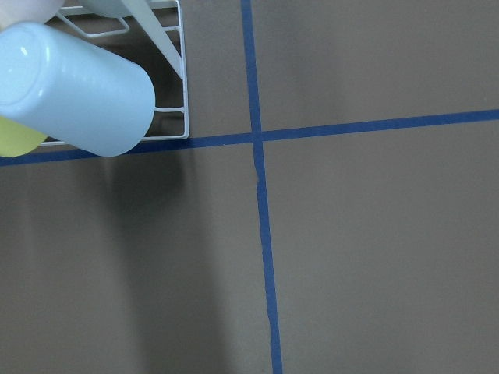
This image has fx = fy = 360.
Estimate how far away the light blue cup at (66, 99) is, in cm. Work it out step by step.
True span: about 6.3 cm
Edge pixels: (51, 137), (89, 43)
Span in pixels = sqrt((89 - 51)^2 + (137 - 43)^2) = 101 px
Distance = focal length * true span / span in pixels = 360 * 6.3 / 101 = 22.5 cm
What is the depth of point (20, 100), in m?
0.194
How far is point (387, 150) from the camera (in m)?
0.352
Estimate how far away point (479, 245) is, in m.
0.353
